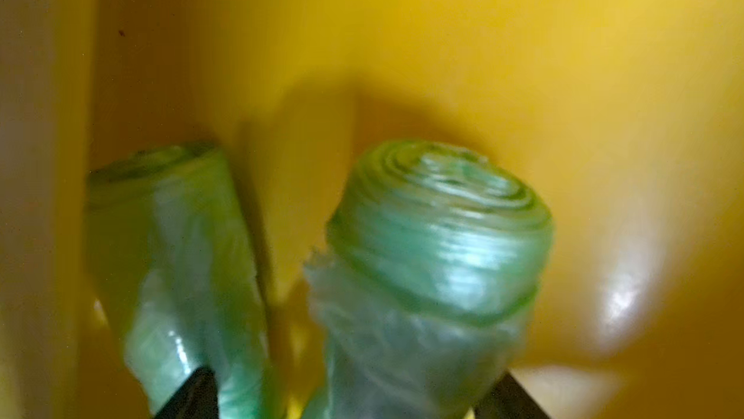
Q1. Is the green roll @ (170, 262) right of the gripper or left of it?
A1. Left.

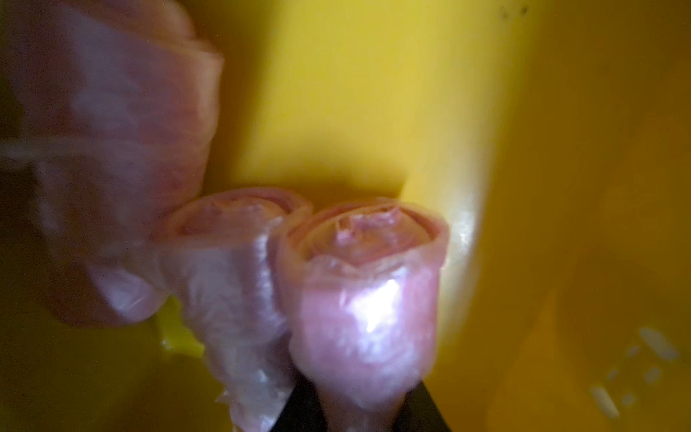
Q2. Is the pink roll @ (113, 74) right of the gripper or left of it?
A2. Left.

